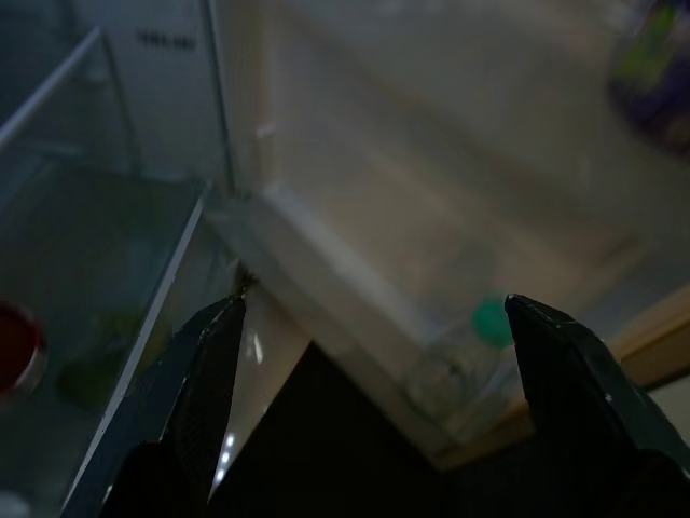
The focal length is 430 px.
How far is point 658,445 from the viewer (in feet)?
0.204

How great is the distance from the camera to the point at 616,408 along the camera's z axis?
68 mm

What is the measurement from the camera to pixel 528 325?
0.097 metres

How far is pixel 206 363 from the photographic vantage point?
8.1cm

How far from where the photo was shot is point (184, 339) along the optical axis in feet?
0.271

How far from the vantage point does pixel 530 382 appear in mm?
96

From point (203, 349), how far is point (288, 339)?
0.761m

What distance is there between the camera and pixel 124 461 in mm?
62

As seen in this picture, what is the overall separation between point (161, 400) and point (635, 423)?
0.246 feet

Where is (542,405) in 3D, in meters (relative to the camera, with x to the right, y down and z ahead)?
(0.041, 0.031, 0.089)

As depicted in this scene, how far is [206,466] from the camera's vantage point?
79 mm

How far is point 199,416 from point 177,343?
1.4 cm

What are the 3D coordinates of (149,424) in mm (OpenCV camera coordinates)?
(-31, 25, 65)

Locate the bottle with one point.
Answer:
[474,344]
